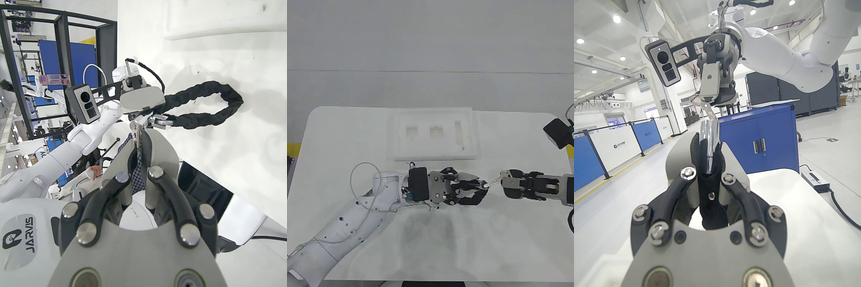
What depth would a depth sensor at the camera report for the key seen at column 136, row 131? I need it in inches. Tell me briefly.
4.8 in or so.
The point at column 283, row 128: less than 20 in from camera? Answer yes or no.
Yes.
Identify the one closer to the camera: the point at column 12, row 125 or the point at column 146, row 31. Tell me briefly.
The point at column 146, row 31 sits closer.
